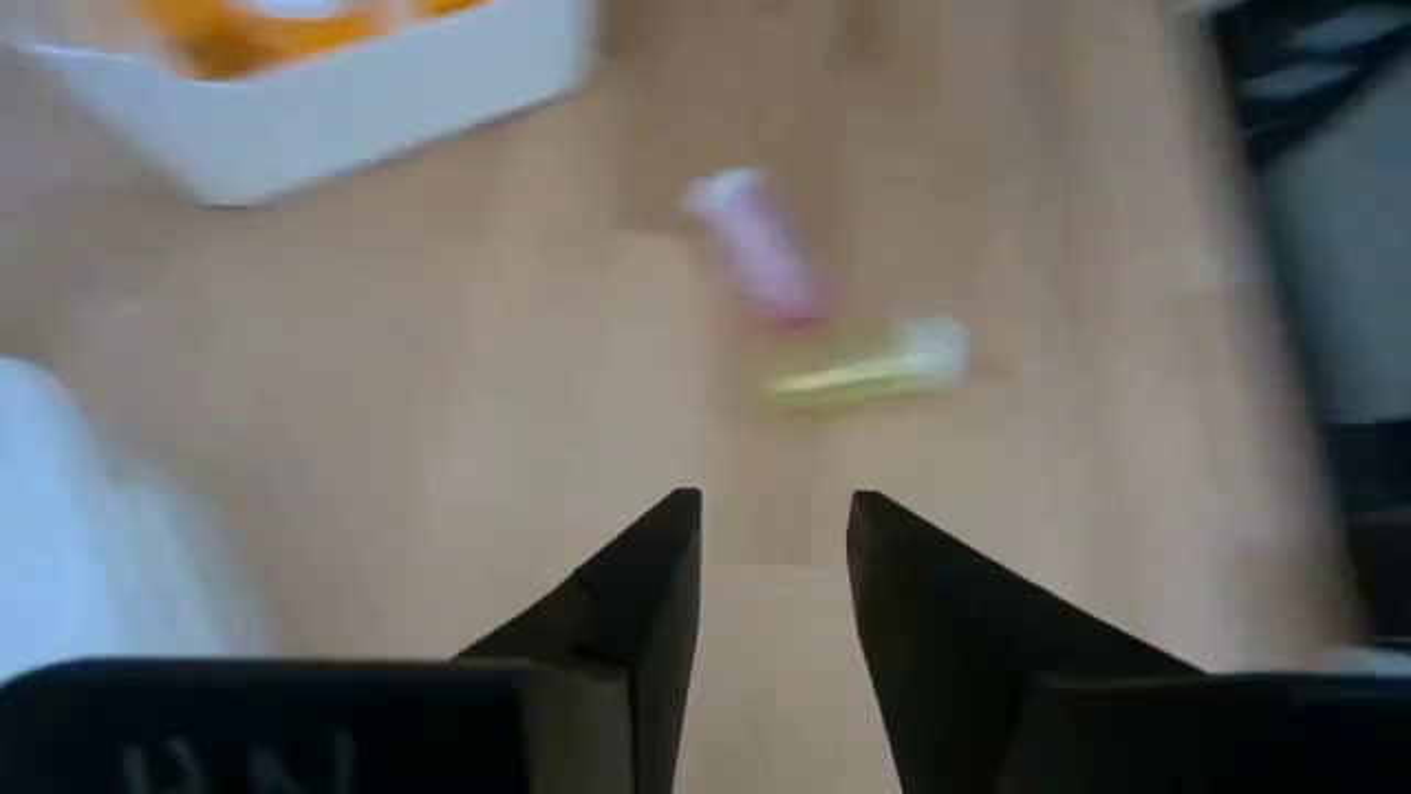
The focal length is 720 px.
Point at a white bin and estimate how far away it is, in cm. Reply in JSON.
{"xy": [252, 135], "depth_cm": 26.0}
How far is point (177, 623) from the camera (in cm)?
22.0
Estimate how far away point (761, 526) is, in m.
0.253
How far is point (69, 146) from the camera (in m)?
0.292
